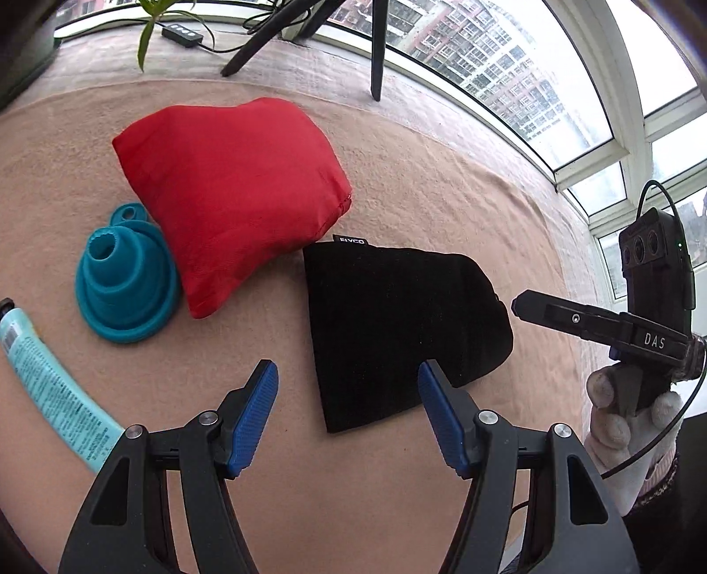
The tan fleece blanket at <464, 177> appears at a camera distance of 29.4 centimeters.
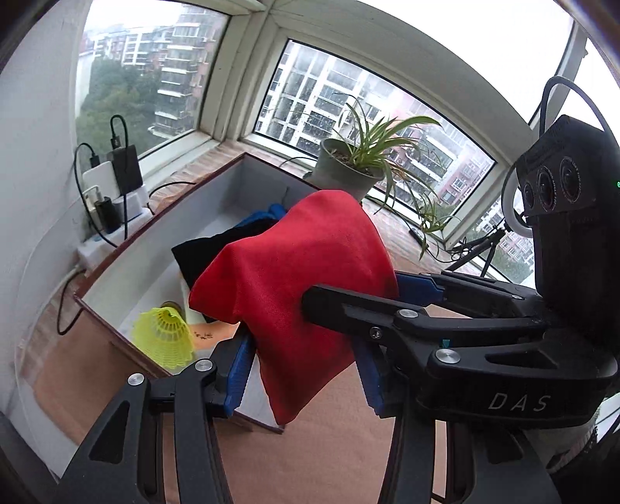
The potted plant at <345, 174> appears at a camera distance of 43.2 centimeters.
